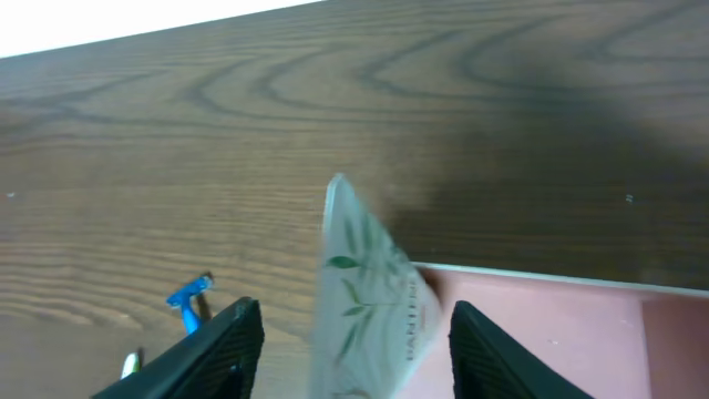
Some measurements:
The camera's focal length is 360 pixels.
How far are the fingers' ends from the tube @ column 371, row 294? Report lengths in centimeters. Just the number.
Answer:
2.0
